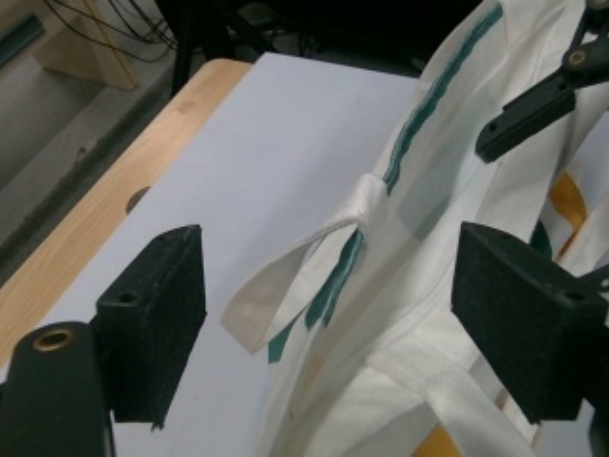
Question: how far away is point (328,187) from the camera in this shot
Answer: 40.2 centimetres

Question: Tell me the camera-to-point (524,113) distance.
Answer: 16.6 centimetres

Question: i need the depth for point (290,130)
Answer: 45.2 centimetres

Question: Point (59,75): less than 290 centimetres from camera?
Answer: Yes

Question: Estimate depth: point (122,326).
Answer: 6.6 centimetres

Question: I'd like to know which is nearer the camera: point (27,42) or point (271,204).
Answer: Point (271,204)

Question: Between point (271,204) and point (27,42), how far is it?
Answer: 126.6 centimetres

